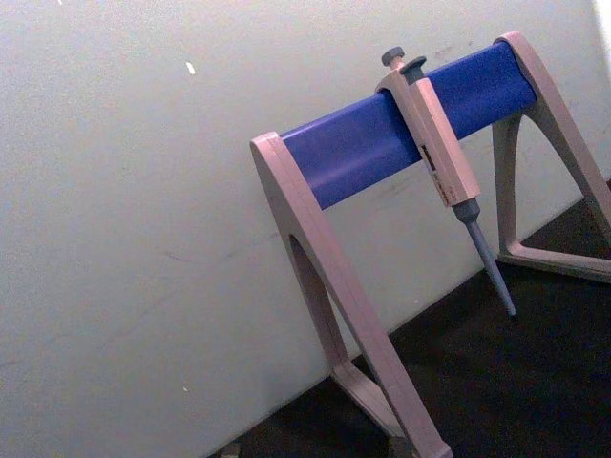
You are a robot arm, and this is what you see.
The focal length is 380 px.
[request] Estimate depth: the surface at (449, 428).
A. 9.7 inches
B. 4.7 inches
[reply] A
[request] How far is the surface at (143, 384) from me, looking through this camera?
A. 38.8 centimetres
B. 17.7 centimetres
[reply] A
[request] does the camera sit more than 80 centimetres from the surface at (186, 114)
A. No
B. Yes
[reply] A
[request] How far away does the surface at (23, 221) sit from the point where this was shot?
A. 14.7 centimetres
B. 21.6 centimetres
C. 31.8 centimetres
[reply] C
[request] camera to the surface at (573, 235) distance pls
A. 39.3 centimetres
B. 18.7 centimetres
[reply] A
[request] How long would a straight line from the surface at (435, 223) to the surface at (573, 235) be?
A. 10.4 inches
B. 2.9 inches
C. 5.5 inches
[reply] C
